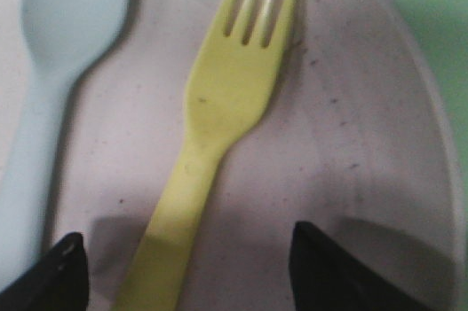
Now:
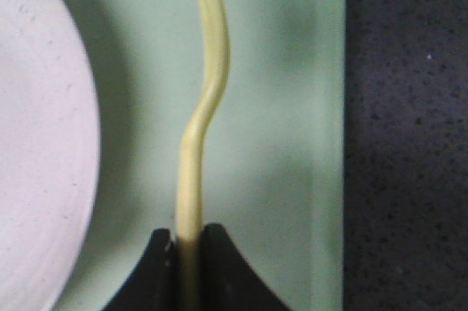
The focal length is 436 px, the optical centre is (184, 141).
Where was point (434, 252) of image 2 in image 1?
out of view
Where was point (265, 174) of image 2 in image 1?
out of view
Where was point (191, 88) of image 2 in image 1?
out of view
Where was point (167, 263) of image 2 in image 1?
on the gripper
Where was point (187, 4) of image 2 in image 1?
out of view
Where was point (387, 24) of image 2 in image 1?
out of view
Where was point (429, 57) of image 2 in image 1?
out of view
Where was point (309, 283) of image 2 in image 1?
out of view
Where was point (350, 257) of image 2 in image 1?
out of view
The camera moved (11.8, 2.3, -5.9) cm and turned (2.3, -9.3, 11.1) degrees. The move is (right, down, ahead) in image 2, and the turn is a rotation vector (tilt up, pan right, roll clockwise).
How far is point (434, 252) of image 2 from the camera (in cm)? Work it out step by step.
Match in image 1: out of view, so can't triangulate
Depth ≈ 15.3 cm
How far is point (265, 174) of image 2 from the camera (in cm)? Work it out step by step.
Match in image 1: out of view, so can't triangulate
Depth ≈ 16.5 cm
